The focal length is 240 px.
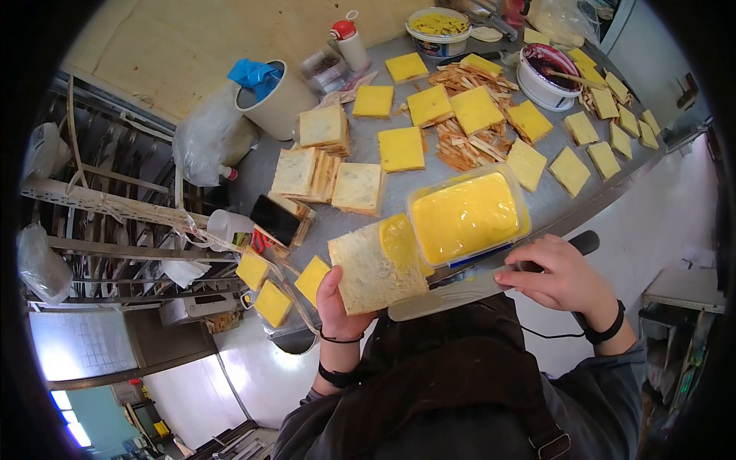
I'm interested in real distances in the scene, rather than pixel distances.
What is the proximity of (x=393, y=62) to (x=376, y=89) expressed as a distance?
0.14 m

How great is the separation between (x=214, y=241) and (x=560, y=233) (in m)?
0.94

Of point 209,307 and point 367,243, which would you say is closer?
point 367,243

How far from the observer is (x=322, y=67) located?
2.062 ft

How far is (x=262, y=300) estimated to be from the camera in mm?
631

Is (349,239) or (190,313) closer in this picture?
(349,239)

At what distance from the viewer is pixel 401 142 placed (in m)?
0.55

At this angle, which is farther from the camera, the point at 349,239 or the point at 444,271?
the point at 444,271

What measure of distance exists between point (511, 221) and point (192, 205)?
957 millimetres

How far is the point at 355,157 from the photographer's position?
0.61m

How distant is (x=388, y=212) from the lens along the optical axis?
58.1 centimetres

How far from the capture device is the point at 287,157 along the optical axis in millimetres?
512

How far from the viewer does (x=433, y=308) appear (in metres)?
0.25

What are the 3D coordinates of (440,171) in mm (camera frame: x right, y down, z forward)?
(161, -159, 546)

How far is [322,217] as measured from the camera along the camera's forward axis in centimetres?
62.0

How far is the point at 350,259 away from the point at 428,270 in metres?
0.29

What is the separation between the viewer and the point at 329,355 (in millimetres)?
324

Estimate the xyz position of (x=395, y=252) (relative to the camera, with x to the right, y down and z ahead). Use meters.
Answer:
(0.025, 0.019, 0.287)

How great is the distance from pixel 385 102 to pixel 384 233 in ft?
1.53

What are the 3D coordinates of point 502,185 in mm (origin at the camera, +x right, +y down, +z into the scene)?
(290, -116, 468)

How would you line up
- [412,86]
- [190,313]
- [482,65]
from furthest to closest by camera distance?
1. [190,313]
2. [412,86]
3. [482,65]

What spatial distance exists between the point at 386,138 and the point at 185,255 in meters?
0.77

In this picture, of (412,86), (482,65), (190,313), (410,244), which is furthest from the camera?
(190,313)
